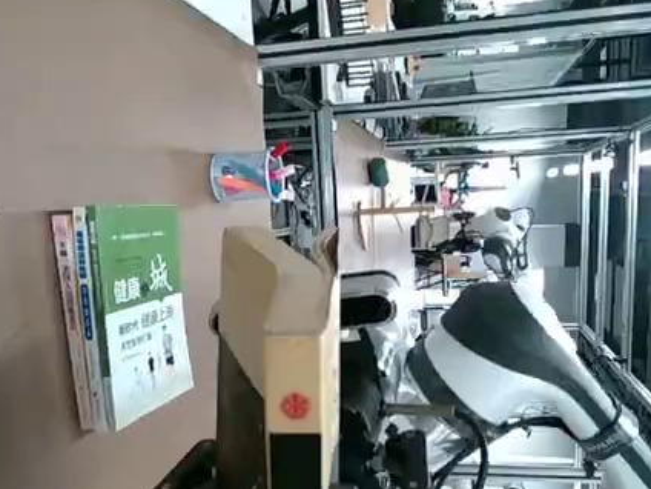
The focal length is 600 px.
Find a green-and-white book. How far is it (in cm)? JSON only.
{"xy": [146, 371], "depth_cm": 69.2}
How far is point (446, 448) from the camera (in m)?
0.429
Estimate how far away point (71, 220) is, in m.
0.597
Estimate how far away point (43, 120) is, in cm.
58.3
